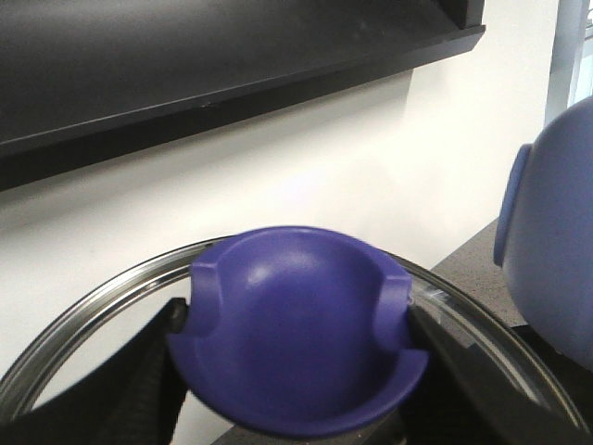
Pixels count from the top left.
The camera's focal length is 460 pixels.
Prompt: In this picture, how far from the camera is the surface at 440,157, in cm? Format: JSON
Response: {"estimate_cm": 59.5}

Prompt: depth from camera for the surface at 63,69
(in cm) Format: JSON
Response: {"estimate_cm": 22.4}

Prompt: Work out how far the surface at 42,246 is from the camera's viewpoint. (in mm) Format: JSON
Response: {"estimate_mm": 282}

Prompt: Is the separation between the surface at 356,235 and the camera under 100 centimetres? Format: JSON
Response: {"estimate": true}

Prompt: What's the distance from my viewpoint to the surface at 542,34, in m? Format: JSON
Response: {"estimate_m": 0.712}

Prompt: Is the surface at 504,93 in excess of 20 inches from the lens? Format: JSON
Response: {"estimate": true}

